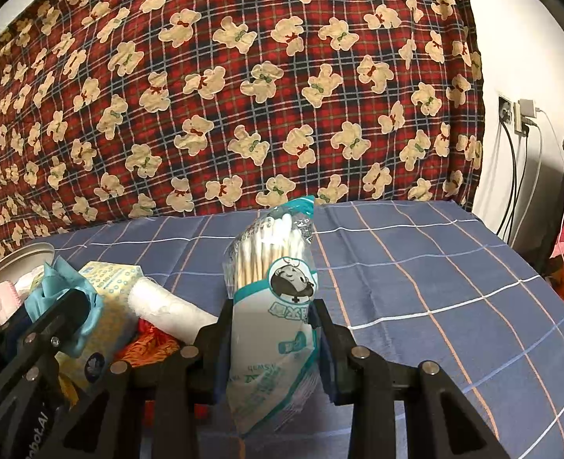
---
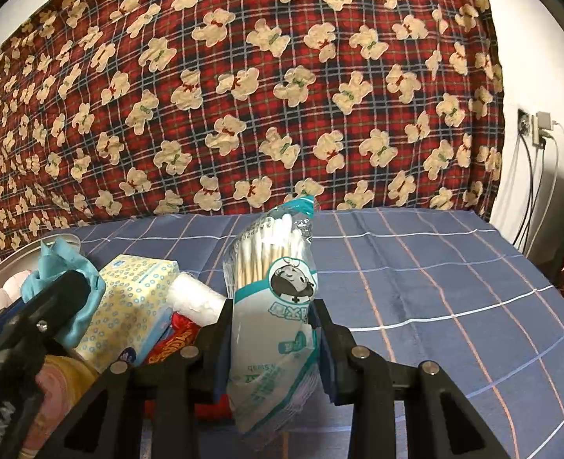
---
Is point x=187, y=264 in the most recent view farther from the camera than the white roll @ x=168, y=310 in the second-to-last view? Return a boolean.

true

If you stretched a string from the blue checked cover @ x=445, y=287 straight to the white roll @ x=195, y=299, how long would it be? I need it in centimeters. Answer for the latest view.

27.4 cm

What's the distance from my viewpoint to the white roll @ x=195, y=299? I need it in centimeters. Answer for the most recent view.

17.0 cm

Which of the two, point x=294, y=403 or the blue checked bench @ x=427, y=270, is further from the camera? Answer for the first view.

the blue checked bench @ x=427, y=270

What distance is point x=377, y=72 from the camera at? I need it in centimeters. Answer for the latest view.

34.6 cm

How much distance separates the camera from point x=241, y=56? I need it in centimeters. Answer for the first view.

32.1 cm

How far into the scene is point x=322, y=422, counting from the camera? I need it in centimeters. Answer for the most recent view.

12.2 cm

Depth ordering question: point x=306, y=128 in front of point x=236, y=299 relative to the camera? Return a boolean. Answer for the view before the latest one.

false

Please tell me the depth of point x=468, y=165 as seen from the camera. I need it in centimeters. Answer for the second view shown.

41.2 cm

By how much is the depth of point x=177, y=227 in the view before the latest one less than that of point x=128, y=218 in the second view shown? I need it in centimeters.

6.8 cm

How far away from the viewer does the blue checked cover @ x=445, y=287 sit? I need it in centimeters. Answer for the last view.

23.5 cm

